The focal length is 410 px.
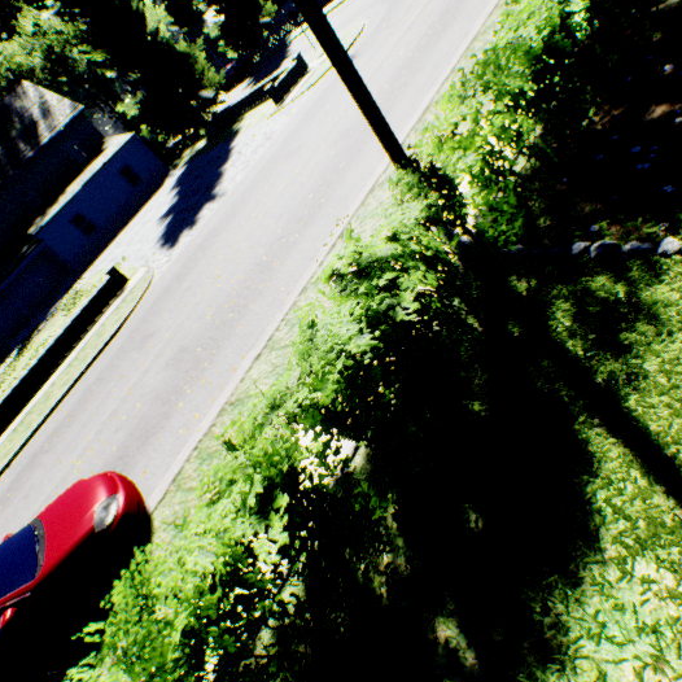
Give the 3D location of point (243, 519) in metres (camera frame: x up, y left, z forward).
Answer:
(-1.33, 0.75, 3.12)

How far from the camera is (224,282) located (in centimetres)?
1077

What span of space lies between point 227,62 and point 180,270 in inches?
2352

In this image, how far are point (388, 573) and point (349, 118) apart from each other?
12.6 meters

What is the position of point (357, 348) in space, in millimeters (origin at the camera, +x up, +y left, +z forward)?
(-53, -116, 3304)

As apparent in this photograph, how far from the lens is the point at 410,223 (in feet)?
14.3

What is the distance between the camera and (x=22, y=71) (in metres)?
35.9

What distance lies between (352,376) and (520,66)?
410 cm

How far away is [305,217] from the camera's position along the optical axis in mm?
10198

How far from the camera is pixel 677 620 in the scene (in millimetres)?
2809

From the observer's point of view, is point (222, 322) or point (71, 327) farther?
point (71, 327)

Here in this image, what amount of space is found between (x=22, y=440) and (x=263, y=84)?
21734 mm

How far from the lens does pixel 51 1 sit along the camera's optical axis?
22714 millimetres

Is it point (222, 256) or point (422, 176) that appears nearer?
point (422, 176)

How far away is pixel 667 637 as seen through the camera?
2801mm

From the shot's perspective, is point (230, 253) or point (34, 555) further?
point (230, 253)

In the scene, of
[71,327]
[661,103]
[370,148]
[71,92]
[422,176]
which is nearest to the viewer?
[422,176]

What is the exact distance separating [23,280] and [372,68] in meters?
30.2

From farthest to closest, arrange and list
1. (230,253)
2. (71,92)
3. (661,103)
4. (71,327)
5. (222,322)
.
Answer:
(71,92) > (71,327) > (230,253) > (222,322) > (661,103)

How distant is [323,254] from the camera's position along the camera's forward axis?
825cm

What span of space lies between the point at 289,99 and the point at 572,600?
71.6 ft

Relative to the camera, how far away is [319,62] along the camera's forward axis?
67.7 feet

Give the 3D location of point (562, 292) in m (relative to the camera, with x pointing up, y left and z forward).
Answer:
(0.54, -2.39, 4.64)
